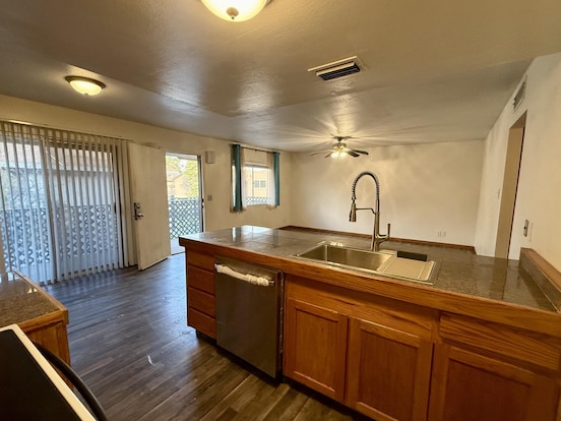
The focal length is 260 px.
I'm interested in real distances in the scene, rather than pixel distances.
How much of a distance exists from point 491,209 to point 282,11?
3380 millimetres

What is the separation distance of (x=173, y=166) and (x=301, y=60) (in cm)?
484

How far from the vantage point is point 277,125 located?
4.11 m

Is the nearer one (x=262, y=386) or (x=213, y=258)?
(x=262, y=386)

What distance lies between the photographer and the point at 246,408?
5.07 ft

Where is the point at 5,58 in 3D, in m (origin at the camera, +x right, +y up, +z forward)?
(-2.12, 1.17, 2.09)

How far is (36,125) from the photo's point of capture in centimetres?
316

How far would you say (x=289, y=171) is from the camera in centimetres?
744

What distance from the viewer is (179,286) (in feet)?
11.2

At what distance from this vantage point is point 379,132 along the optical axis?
442 centimetres

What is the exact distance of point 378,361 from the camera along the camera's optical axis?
4.34 ft

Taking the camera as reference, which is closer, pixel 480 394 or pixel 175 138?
pixel 480 394

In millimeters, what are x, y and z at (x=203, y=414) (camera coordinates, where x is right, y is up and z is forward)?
(-448, -1198, 1500)

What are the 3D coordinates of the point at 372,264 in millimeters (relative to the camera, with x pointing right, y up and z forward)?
(645, -383, 1801)

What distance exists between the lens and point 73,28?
1239 millimetres

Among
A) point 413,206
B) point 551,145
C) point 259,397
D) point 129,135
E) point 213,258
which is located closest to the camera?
point 551,145

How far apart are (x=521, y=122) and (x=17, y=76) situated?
436 cm

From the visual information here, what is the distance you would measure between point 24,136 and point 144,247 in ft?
6.22

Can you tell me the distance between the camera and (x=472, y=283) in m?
1.20

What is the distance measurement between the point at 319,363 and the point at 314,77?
1791 millimetres

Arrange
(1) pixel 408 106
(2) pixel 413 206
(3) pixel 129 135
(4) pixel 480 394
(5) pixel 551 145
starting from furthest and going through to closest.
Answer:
(2) pixel 413 206 → (3) pixel 129 135 → (1) pixel 408 106 → (5) pixel 551 145 → (4) pixel 480 394

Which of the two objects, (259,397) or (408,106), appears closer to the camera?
(259,397)

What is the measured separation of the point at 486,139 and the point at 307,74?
4518 mm
